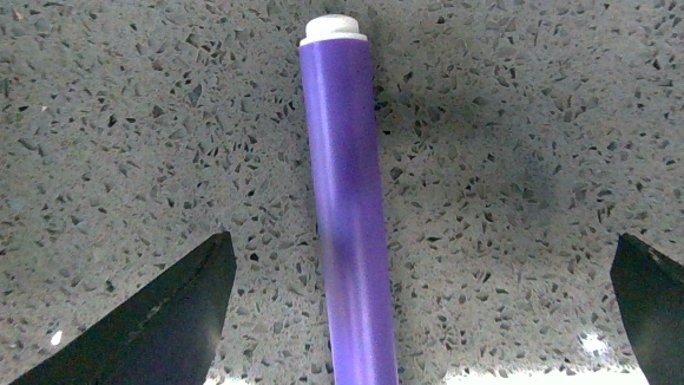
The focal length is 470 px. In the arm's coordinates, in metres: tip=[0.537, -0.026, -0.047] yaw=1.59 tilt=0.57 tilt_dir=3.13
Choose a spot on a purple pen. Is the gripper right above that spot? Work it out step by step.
Purple pen: at (334, 52)
Spot straight below the gripper: (410, 241)
Error right in the image ≈ -0.019 m
Error up in the image ≈ 0.042 m
Image right, in the arm's axes = (cos(yaw), sin(yaw)) = (cos(1.59), sin(1.59)) = (-0.019, 1.000)
Image up, in the arm's axes = (-sin(yaw), cos(yaw)) = (-1.000, -0.019)
Move = error right * image right + error up * image up = -0.019 * (-0.019, 1.000) + 0.042 * (-1.000, -0.019) = (-0.042, -0.020) m
Goal = tip + move = (0.537, -0.026) + (-0.042, -0.020) = (0.495, -0.046) m
Distance to move = sqrt((-0.042)^2 + (-0.020)^2) = 0.047 m
Lined up (within 0.02 m)? 0.047 >= 0.02, so no
